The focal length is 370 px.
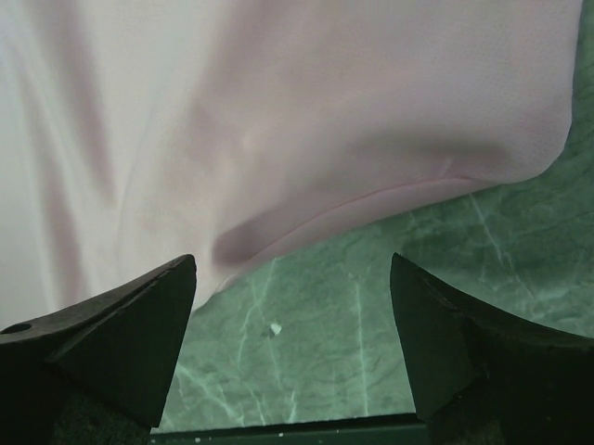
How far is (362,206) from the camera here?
147 millimetres

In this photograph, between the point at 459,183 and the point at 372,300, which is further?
the point at 372,300

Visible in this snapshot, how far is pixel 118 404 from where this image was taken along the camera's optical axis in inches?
3.53

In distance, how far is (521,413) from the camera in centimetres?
6.2

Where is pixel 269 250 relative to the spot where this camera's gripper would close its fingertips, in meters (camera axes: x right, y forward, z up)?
(-0.011, 0.022, 0.004)

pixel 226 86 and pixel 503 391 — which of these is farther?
pixel 226 86

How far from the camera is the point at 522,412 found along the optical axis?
0.061 meters

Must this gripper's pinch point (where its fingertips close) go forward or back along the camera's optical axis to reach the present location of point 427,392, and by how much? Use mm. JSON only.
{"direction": "back", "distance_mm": 44}

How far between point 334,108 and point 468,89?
4.5cm

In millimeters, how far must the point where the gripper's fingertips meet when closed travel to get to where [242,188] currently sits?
40

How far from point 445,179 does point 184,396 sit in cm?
22.8

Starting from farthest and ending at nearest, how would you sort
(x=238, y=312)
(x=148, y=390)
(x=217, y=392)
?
(x=217, y=392)
(x=238, y=312)
(x=148, y=390)

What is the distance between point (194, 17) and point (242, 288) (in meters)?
0.124

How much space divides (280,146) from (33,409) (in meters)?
0.110

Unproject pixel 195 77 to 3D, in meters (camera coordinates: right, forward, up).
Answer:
(-0.043, 0.144, 0.057)

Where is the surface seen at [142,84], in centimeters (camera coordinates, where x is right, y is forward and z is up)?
(-6.8, 15.2, 5.7)

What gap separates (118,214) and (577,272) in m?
0.209

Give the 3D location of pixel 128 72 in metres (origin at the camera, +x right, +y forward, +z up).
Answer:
(-0.074, 0.151, 0.062)

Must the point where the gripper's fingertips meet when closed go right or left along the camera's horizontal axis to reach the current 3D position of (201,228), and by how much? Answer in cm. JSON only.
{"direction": "left", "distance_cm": 4.4}

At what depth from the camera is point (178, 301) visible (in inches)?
5.17

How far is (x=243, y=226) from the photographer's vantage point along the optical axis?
0.169 meters

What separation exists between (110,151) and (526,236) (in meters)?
0.183

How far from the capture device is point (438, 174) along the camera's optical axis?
0.133 m

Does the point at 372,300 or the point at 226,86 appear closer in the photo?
the point at 226,86

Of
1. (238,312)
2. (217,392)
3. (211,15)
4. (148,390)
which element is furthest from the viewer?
(217,392)

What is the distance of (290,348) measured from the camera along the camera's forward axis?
19.9 centimetres

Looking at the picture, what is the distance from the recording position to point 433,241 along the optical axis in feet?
0.479
